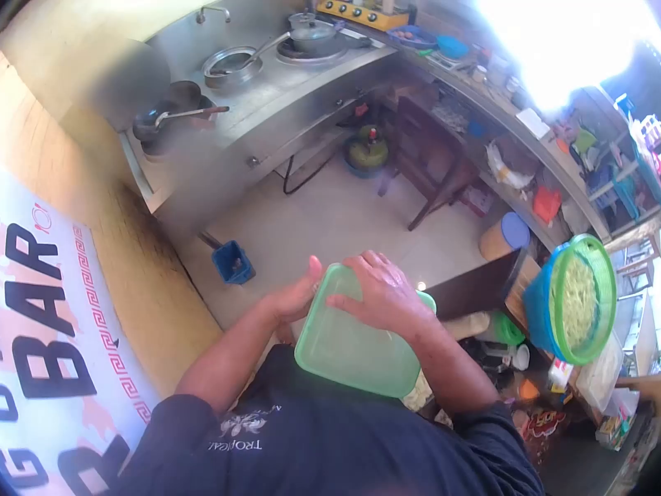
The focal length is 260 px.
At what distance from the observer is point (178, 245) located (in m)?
1.057

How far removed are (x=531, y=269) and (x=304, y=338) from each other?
0.502 meters

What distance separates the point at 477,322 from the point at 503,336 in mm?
90

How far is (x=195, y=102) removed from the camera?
0.826 metres

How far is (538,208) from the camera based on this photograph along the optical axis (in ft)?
3.697

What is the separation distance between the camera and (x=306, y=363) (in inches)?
13.58

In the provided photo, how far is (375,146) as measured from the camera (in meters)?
1.446

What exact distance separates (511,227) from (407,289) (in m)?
1.323

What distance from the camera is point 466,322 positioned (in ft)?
2.068

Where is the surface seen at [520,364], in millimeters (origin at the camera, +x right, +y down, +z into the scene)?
(538, 325, 515)

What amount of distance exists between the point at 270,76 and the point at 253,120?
367 mm

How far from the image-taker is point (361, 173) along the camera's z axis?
5.212 ft

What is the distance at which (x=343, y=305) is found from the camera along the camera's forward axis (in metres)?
0.359

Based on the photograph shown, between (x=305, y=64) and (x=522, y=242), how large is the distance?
5.116ft

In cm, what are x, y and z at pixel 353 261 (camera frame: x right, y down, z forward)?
(3.3, 1.9, 36.9)

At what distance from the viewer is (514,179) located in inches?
42.12

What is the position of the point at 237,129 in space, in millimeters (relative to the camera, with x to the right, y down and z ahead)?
(-364, -467, 880)

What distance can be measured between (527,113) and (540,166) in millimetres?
374
